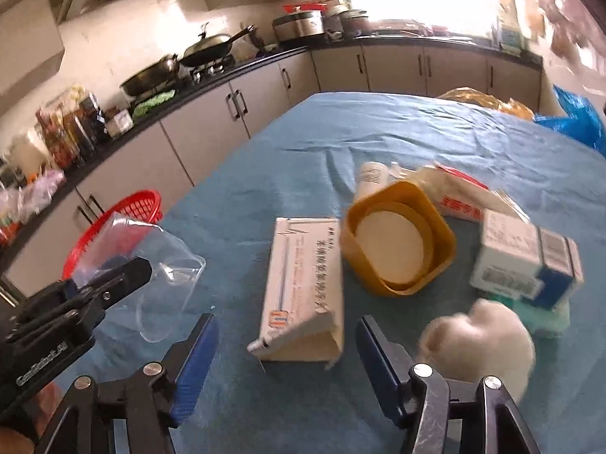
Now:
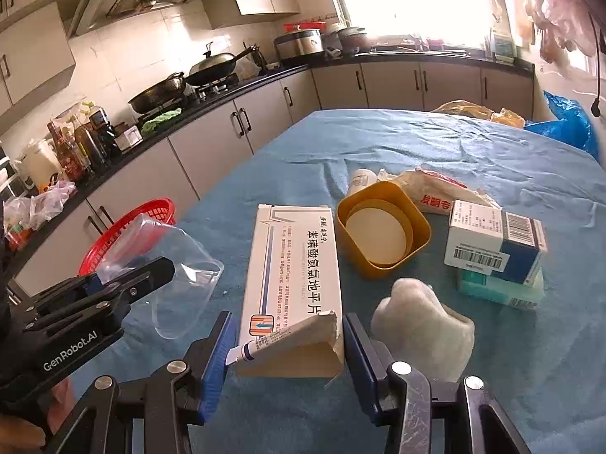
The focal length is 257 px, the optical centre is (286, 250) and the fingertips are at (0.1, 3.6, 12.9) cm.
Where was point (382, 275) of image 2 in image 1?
[398, 296]
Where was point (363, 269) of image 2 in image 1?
[374, 289]
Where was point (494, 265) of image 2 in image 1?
[525, 291]
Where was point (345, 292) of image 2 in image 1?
[352, 307]
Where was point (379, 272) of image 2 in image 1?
[396, 294]
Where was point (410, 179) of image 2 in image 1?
[429, 177]
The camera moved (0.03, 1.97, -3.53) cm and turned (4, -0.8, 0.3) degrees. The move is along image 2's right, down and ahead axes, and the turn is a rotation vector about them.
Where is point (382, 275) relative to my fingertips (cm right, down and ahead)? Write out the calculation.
Same point in image 1: (398, 296)
Lens distortion: small
Without the rotation = (398, 296) rotated by (-4, 0.8, -0.3) degrees = (404, 315)
Disparity in y = 315 - 275 = 40 px
Pixels from centre = 315 - 250 = 65 px
Depth = (focal length * move down - pixels from centre * move ahead) / disparity = (257 * 1.97 - 65 * (-3.53)) / 40 = (506.29 - (-229.45)) / 40 = 735.74 / 40 = 18.4 cm
Right of the camera: about 7.3 cm
Down from the camera: about 1.9 cm
Offset = (right, down, depth) - fingertips = (7.3, 1.9, 18.4) - (0.1, 3.6, 12.9) = (7.2, -1.7, 5.5) cm
Would the fingertips close on that exact spot? no
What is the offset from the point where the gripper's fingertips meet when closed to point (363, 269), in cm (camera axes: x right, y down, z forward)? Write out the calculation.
Same point in image 1: (374, 289)
Lens distortion: small
Without the rotation = (374, 289) rotated by (-4, 0.8, -0.3) degrees = (379, 307)
Disparity in y = 307 - 269 = 38 px
Pixels from centre = 307 - 250 = 57 px
Depth = (focal length * move down - pixels from centre * move ahead) / disparity = (257 * 1.97 - 57 * (-3.53)) / 38 = (506.29 - (-201.21)) / 38 = 707.5 / 38 = 18.6 cm
Right of the camera: about 5.8 cm
Down from the camera: about 1.4 cm
Offset = (right, down, depth) - fingertips = (5.8, 1.4, 18.6) - (0.1, 3.6, 12.9) = (5.7, -2.2, 5.7) cm
Would the fingertips close on that exact spot? no
